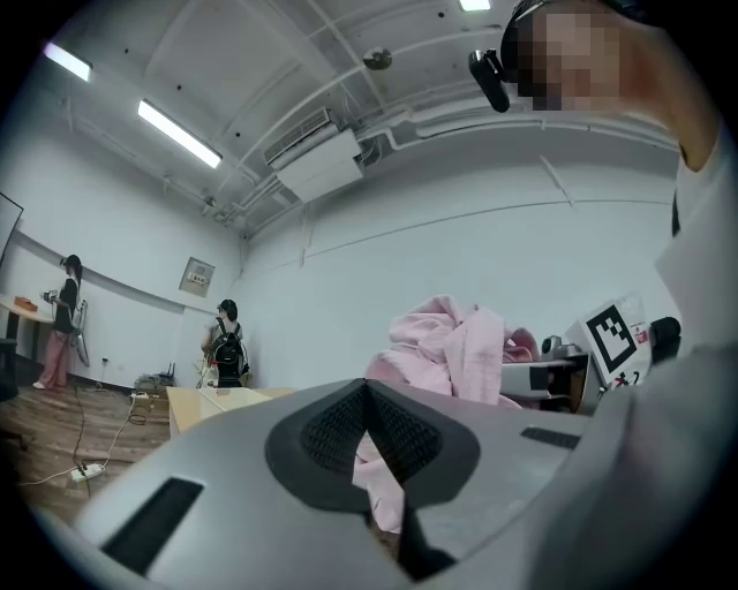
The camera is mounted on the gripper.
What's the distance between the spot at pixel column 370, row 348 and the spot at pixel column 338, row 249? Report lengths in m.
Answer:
1.07 metres
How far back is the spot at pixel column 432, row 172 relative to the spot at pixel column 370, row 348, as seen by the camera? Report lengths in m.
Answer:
0.28 metres
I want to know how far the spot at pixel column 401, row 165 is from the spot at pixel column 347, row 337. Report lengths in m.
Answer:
2.07 metres
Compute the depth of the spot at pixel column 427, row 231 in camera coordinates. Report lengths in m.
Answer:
1.40 metres
